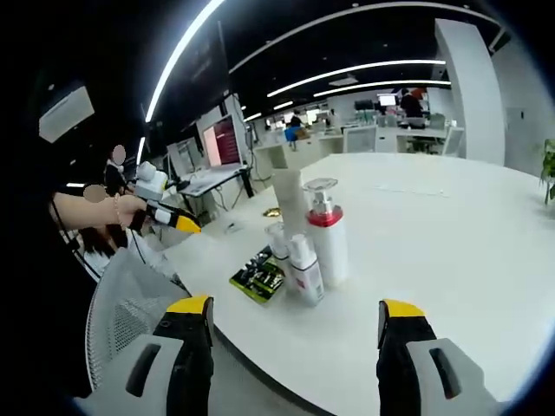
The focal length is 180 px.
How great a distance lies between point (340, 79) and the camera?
4.249m

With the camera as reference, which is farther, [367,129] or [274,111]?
[274,111]

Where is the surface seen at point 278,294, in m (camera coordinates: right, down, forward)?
(-0.015, 0.134, 0.285)

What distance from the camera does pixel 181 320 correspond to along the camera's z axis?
69 millimetres

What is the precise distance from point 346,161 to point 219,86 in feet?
2.461

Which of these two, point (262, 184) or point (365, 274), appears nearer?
point (365, 274)

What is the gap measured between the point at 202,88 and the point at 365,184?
30.40 inches

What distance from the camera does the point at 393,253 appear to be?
29.4 centimetres

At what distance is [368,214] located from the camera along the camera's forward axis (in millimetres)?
433

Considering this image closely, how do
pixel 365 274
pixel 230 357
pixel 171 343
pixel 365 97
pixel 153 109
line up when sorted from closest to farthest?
pixel 171 343, pixel 230 357, pixel 365 274, pixel 153 109, pixel 365 97

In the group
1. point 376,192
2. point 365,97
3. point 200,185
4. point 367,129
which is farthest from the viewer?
point 365,97

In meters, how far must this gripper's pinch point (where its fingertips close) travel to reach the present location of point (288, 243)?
0.095

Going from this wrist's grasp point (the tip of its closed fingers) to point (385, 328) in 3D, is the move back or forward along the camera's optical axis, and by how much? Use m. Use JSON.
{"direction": "back", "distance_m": 0.054}

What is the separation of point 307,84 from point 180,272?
19.789 feet

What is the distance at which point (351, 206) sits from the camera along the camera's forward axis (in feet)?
1.619

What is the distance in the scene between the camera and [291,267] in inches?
9.01

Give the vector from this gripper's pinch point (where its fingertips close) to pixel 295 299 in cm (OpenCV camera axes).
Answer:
(0.1, 8.1, 14.1)

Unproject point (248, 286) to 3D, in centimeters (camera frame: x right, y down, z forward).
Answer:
(-7.2, 13.3, 31.1)

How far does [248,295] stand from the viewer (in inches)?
11.59

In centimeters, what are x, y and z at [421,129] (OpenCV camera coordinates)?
(233.0, -148.7, 229.8)

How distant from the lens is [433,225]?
1.038 feet

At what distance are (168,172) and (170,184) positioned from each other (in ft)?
0.353

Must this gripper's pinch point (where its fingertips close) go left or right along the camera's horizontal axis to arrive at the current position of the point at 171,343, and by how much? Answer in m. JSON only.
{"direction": "left", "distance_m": 0.060}

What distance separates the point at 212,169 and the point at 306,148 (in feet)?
7.446

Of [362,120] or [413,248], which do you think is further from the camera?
[362,120]

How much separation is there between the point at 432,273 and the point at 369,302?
125 millimetres

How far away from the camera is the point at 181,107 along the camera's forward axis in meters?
0.770
